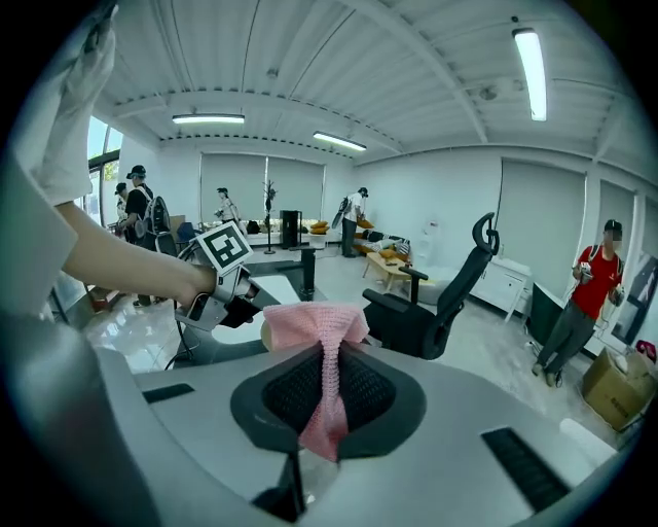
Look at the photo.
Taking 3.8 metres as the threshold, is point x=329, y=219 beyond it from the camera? Yep.
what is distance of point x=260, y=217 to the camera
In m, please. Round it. 4.00 metres.
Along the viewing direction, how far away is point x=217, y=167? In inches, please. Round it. 118 inches.
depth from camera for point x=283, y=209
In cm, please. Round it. 419 centimetres.
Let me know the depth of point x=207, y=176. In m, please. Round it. 2.95 metres.
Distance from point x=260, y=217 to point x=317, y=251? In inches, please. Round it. 73 inches.
